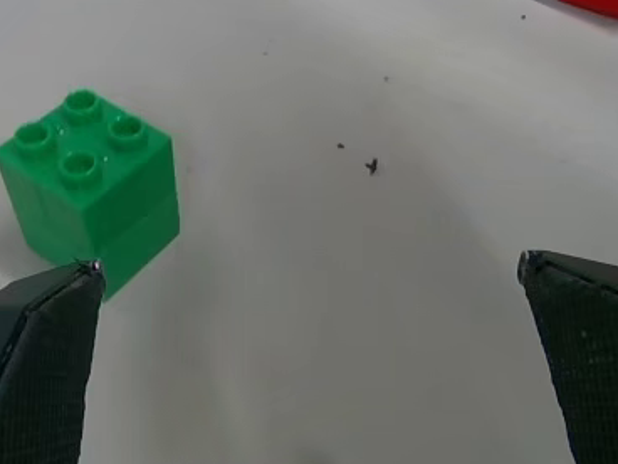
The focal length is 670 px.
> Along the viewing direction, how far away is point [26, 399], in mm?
It's about 67 millimeters away.
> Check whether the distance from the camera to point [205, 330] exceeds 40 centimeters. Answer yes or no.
No.
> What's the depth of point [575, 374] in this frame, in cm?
Close to 8.9 centimeters.
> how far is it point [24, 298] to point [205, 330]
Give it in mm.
Just about 104 millimeters.
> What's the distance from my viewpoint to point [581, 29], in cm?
28.8 centimeters or so.
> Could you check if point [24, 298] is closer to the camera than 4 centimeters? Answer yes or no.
No.
